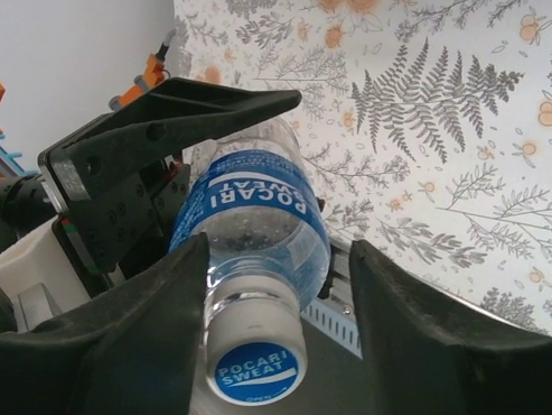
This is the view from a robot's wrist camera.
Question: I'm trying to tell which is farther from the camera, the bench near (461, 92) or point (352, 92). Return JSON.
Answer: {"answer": "point (352, 92)"}

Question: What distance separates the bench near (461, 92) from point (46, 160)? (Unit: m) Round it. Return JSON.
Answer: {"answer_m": 0.30}

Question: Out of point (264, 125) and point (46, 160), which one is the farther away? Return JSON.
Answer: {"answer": "point (264, 125)"}

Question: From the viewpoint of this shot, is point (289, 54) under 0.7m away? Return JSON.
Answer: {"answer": true}

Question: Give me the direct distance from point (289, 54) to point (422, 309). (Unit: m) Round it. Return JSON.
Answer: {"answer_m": 0.44}

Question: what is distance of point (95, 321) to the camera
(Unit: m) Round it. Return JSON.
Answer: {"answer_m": 0.08}

